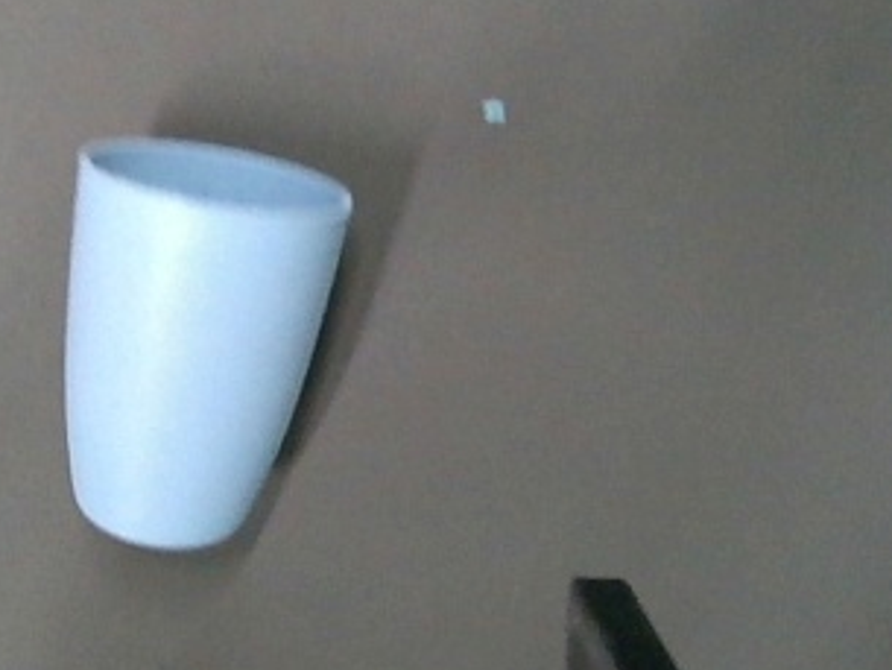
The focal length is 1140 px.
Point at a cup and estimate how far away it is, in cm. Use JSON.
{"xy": [194, 352], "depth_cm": 29.7}
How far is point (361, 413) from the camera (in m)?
0.372
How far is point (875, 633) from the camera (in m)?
0.391
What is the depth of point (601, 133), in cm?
36.3
